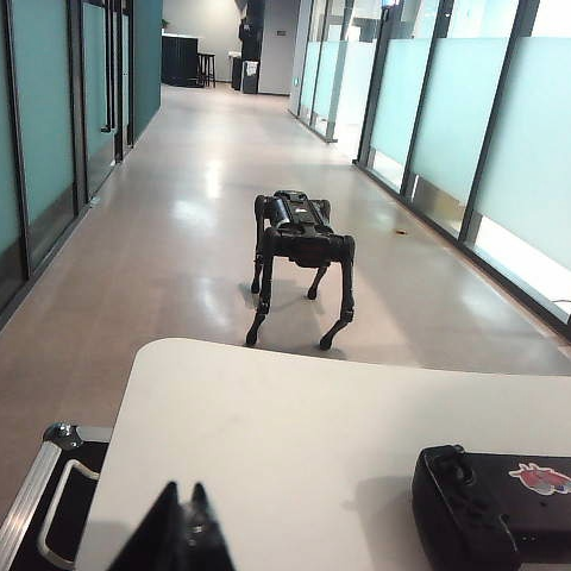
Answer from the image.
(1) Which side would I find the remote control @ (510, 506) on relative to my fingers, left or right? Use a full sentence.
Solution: To line up with the remote control @ (510, 506), the gripper must shift right.
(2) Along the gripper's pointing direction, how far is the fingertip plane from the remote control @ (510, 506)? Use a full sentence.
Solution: Ignoring sideways offset, the remote control @ (510, 506) is ahead of the fingertips along the tool axis by 19.6 cm.
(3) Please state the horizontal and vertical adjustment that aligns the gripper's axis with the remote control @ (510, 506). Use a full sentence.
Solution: The in-plane displacement from the gripper axis to the remote control @ (510, 506) amounts to 20.1 cm to the right and 23.9 cm down.
